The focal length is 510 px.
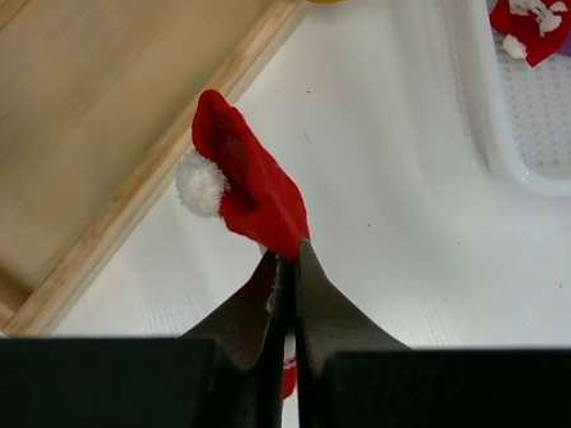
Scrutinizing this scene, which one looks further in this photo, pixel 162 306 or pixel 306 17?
pixel 306 17

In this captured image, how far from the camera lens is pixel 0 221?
0.43 meters

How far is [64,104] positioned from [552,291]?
470 mm

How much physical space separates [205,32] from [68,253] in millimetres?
238

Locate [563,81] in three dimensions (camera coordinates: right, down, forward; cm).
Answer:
(27.2, -12.9, 47.9)

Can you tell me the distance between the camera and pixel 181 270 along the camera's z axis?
1.437ft

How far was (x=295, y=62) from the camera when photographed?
0.48m

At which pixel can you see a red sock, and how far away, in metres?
(239, 175), 0.142 metres

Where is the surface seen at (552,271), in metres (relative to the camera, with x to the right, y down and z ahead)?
(0.240, 0.052, 0.450)

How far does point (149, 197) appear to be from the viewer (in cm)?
42.6

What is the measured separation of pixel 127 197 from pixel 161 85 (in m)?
0.12

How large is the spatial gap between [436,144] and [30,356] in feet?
1.53

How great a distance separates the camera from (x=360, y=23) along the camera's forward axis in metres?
0.49

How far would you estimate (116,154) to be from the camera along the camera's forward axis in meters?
0.45

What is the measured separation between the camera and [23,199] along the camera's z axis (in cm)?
43.9

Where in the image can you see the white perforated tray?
(479, 134)

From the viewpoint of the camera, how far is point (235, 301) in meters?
0.10
